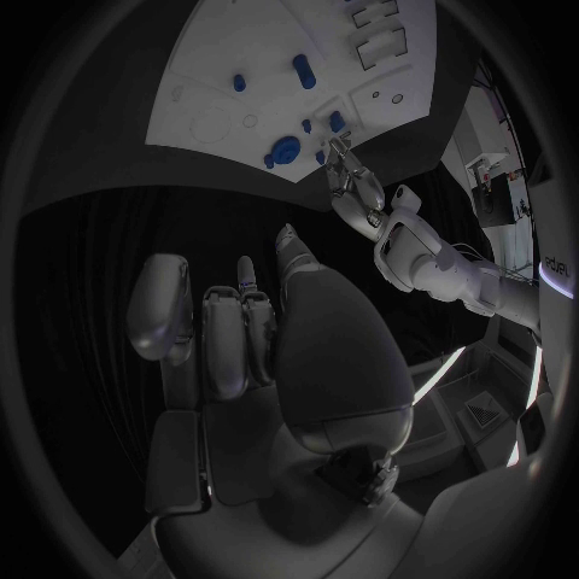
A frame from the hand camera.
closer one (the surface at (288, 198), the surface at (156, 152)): the surface at (156, 152)
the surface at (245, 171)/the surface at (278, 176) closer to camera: the surface at (245, 171)
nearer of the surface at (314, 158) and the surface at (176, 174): the surface at (176, 174)
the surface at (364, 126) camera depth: 24.5 cm
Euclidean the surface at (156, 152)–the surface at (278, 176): 30.1 cm
